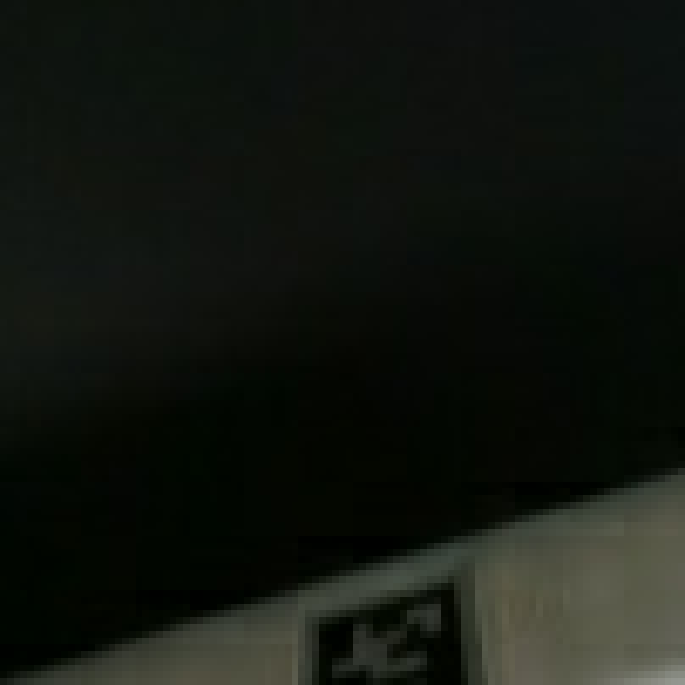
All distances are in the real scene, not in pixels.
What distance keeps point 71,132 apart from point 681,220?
8.1cm

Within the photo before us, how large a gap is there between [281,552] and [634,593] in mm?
49

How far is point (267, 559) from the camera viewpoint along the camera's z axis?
152mm

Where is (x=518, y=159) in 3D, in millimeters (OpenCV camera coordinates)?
(23, -14, 142)

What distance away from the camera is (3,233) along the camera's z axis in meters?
0.14

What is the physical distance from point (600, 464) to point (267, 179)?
0.05 meters

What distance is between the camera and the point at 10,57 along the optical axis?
0.463ft

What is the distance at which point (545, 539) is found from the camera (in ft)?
0.48

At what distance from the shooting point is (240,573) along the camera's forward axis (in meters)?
0.15

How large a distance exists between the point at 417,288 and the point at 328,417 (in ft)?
0.05

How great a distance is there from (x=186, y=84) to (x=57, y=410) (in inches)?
1.23

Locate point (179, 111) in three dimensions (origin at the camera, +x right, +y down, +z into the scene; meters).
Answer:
(-0.021, -0.017, 0.142)

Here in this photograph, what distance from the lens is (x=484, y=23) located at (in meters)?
0.14

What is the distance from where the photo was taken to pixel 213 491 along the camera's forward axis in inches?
5.93

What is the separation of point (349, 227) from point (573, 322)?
3.2 centimetres

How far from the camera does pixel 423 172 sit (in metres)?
0.14

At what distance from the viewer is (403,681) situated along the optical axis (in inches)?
5.31

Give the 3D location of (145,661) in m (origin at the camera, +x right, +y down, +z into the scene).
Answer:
(-0.027, 0.025, 0.151)
